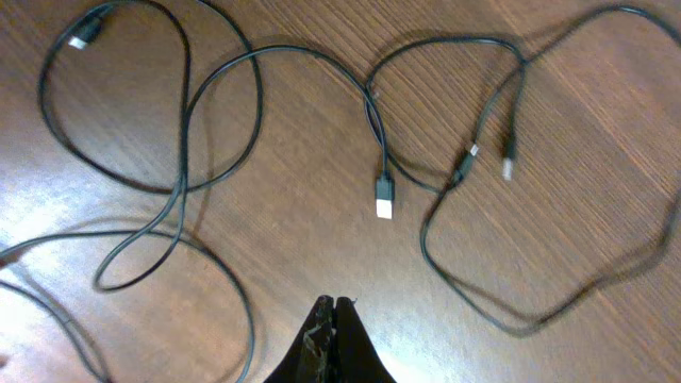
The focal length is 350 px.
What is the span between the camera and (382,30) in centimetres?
23.6

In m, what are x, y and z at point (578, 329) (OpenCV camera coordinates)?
(0.197, 0.113, 0.283)

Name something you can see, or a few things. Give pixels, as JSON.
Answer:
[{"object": "cables", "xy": [255, 117]}]

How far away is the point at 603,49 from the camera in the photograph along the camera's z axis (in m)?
0.233

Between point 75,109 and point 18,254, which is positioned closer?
point 75,109

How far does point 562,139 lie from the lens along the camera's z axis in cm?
24.8

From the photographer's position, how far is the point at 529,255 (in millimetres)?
270

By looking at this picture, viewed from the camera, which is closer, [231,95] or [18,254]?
[231,95]

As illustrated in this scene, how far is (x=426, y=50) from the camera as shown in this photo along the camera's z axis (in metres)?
0.238

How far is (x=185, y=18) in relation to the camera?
24.0cm

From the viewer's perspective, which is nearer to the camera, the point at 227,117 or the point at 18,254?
the point at 227,117

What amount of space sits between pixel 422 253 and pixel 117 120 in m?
0.256

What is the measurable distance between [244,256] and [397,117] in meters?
0.163

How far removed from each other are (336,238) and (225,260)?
9.4cm

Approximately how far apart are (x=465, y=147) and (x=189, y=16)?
0.712 ft

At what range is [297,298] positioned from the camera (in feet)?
0.943

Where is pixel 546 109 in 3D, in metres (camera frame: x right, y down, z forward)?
(0.146, -0.059, 0.244)

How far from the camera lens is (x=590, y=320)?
0.281 m
